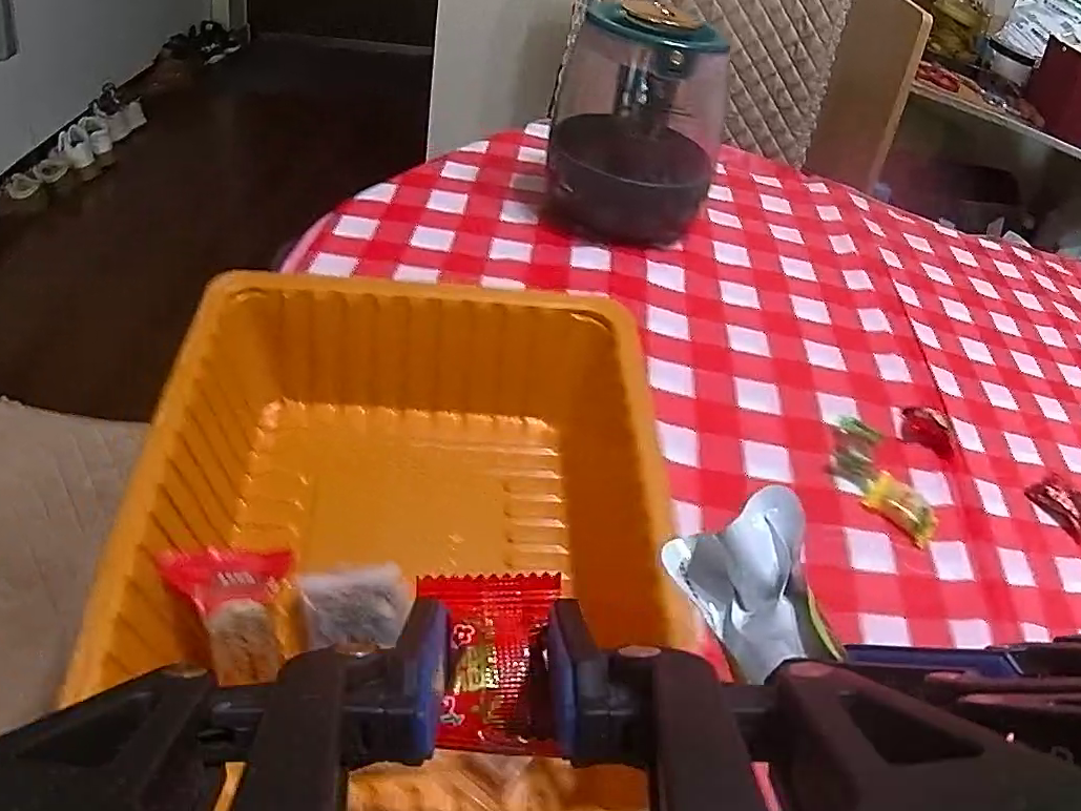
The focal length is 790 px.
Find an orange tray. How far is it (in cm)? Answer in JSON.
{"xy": [429, 431], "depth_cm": 41.3}
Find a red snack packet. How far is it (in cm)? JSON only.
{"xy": [499, 616], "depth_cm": 15.1}
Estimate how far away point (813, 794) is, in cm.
7.4
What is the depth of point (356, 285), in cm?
39.1
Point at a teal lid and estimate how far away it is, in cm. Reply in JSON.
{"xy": [651, 23], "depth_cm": 47.5}
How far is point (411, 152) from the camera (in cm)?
223.0
